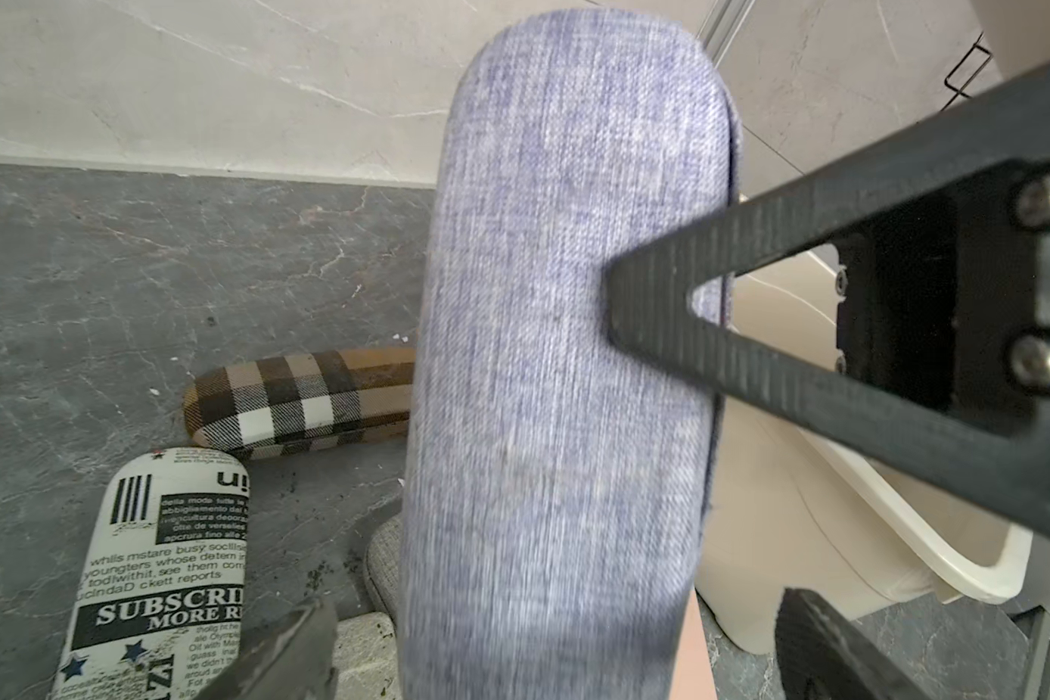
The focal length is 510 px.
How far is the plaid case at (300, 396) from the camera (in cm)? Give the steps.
Physical size ≈ 5.9 cm
Edges: (294, 355), (309, 450)
Size in the image = √((309 − 294)² + (450 − 355)²) = 96 px
Distance = focal length × physical size ÷ size in the image = 510 × 5.9 ÷ 96 = 31.3 cm
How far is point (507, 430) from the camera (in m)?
0.094
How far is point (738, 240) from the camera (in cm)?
8.5
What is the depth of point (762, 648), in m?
0.350
